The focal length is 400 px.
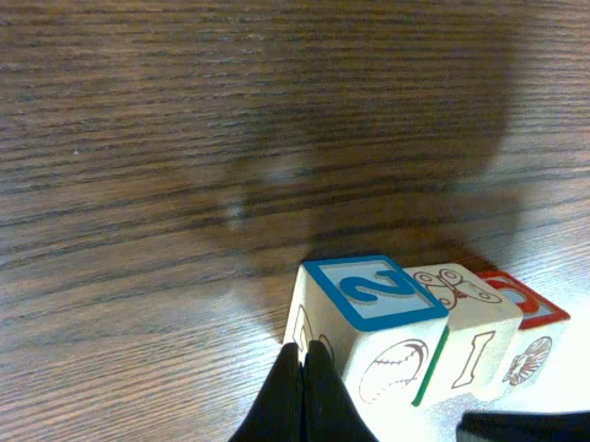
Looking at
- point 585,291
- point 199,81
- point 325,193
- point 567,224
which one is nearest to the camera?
point 199,81

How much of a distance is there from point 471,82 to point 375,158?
0.113 ft

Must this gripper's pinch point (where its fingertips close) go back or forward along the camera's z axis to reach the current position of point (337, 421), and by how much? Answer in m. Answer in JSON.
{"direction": "back", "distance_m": 0.036}

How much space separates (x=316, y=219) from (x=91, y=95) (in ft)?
0.19

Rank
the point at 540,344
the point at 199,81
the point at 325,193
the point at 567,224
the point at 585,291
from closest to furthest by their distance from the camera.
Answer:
the point at 199,81, the point at 325,193, the point at 540,344, the point at 567,224, the point at 585,291

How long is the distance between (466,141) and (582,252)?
106 mm

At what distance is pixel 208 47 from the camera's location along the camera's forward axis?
0.08m

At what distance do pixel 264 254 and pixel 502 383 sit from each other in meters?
0.09

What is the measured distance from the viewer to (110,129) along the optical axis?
0.08m

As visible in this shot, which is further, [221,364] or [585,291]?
[585,291]

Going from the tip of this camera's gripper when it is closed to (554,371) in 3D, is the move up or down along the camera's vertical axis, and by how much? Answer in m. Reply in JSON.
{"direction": "down", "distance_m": 0.053}

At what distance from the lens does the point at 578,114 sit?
13.2 cm

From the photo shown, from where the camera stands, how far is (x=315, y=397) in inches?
2.63

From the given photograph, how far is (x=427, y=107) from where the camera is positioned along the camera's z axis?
10.5 cm

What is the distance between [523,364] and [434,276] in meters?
0.04

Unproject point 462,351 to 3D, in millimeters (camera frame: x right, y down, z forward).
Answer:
(45, 35, 106)

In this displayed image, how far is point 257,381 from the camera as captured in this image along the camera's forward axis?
124 mm

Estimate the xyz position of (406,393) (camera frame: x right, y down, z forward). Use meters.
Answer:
(0.029, 0.046, 0.104)

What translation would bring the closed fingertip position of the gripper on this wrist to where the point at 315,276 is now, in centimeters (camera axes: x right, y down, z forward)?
(0.3, -1.9, 0.9)

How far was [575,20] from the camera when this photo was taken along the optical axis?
0.11 meters

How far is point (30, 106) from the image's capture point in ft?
0.23

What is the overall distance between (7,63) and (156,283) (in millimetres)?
52

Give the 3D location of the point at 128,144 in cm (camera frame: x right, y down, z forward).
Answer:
(-3.3, -1.5, 7.9)

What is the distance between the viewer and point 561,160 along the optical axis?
139 mm

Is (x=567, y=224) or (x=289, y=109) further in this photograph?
(x=567, y=224)

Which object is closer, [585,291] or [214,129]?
[214,129]

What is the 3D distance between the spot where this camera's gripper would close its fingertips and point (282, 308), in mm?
22
